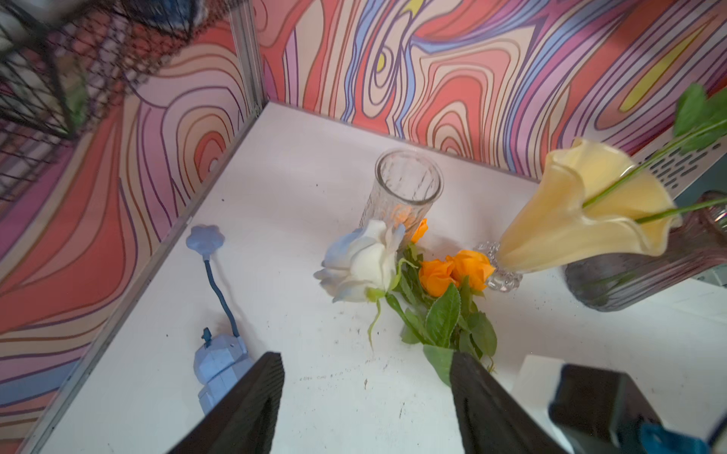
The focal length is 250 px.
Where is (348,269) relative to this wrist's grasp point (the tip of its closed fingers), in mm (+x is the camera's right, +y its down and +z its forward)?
(-13, -17, 100)

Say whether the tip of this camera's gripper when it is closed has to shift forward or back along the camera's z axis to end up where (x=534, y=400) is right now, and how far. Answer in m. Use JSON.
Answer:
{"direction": "forward", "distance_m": 0.033}

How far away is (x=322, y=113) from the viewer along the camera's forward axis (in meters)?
0.622

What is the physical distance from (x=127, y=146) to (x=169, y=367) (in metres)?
0.272

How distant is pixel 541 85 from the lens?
1.622ft

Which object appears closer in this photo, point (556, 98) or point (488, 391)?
point (488, 391)

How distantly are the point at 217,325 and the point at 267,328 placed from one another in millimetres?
66

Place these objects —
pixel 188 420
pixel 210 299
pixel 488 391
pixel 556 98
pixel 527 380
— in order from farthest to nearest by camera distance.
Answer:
pixel 556 98 → pixel 210 299 → pixel 188 420 → pixel 527 380 → pixel 488 391

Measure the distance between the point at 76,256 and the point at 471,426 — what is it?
0.444 m

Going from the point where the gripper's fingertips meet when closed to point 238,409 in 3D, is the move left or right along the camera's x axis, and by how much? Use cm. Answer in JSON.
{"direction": "left", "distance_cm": 3.3}

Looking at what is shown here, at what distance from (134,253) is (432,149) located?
0.601m

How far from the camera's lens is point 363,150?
22.14 inches

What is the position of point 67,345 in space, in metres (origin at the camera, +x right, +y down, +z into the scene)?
(-0.369, 0.143, 0.315)

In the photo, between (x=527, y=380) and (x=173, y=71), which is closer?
(x=527, y=380)

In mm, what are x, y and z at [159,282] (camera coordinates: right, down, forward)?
(-292, 78, 362)

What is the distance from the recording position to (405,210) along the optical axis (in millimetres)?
270

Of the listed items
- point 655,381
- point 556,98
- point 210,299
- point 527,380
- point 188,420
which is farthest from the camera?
point 556,98

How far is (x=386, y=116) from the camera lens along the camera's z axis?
1.967 ft

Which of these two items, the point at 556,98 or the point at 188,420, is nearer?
the point at 188,420

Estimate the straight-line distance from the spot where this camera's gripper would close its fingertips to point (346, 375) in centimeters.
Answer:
28.6

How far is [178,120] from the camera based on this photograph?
1.332 ft

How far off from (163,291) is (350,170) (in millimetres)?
362

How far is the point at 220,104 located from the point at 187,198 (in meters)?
0.183

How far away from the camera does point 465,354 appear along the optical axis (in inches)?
3.51

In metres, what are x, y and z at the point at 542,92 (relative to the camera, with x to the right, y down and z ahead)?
(0.354, -0.243, 0.503)

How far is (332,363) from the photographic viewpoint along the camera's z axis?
0.347 metres

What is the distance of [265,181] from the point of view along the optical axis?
1.565 ft
